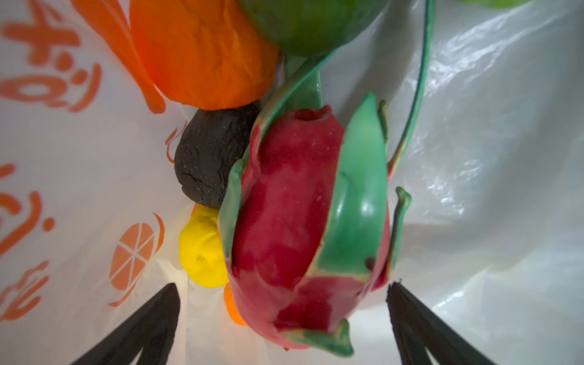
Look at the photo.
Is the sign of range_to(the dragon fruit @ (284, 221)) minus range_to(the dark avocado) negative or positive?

negative

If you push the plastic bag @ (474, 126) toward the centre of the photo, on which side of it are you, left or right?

right

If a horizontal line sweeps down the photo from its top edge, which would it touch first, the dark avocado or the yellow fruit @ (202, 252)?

the dark avocado

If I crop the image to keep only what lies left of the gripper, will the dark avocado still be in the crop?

yes

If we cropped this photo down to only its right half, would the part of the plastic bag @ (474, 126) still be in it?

yes

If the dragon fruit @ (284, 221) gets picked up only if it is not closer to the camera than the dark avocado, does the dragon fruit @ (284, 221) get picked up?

no

